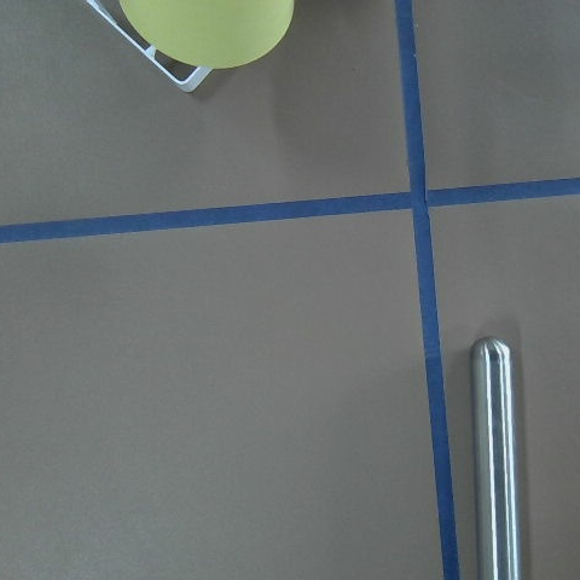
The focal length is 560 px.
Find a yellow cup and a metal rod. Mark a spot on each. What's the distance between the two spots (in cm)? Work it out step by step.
Yellow cup: pixel (202, 33), depth ~ 22.2 cm
Metal rod: pixel (494, 489), depth ~ 32.7 cm
Gap across the image ~ 25.9 cm
Depth gap = 32.7 - 22.2 = 10.5 cm
Distance = sqrt(gap across the image**2 + depth gap**2) = sqrt(25.9**2 + 10.5**2) = 27.9 cm
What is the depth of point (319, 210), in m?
0.325
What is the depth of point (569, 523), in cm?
34.0
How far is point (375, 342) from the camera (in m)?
0.329
